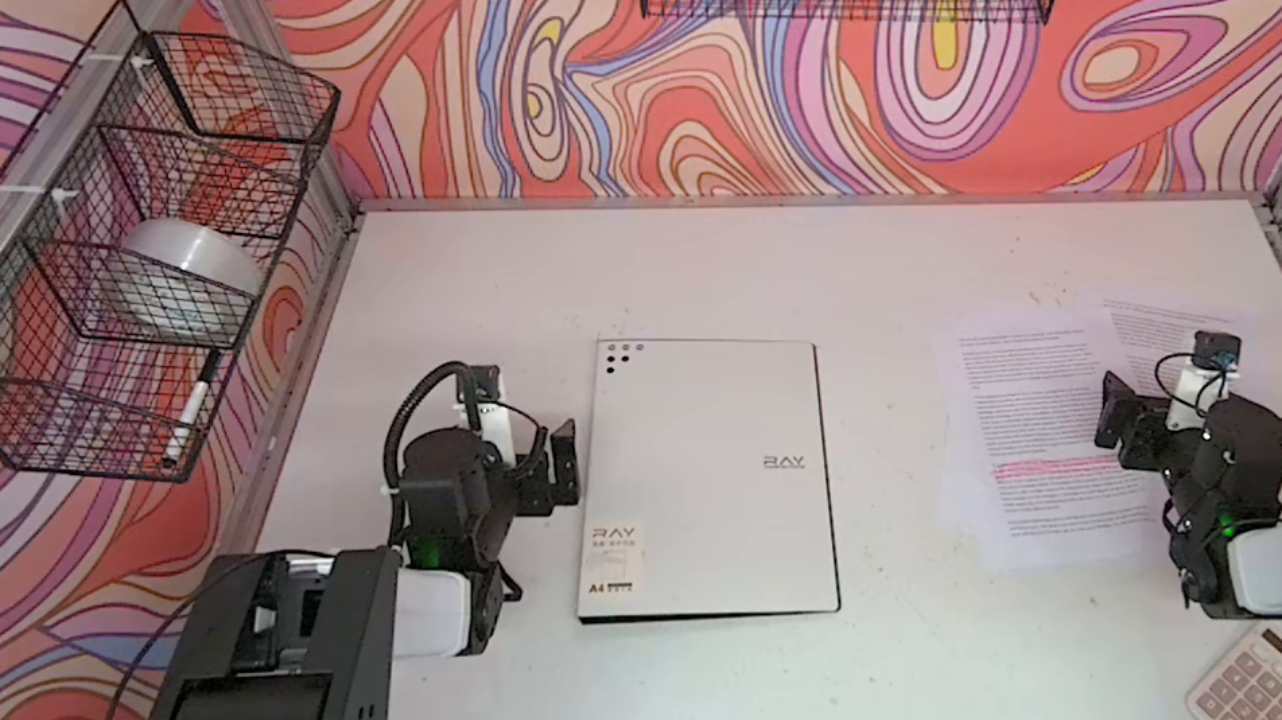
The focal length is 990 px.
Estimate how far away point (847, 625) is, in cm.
89.5
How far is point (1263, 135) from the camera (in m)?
1.228
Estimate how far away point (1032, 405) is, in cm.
104.4
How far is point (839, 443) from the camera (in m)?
1.015
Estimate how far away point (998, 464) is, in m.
1.002
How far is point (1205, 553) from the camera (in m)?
0.764
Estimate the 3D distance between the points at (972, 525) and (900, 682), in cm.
16.9
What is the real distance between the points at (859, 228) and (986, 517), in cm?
45.0
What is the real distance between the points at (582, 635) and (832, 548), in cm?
24.3
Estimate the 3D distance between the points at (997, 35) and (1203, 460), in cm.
55.1
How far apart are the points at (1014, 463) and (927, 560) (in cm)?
14.7
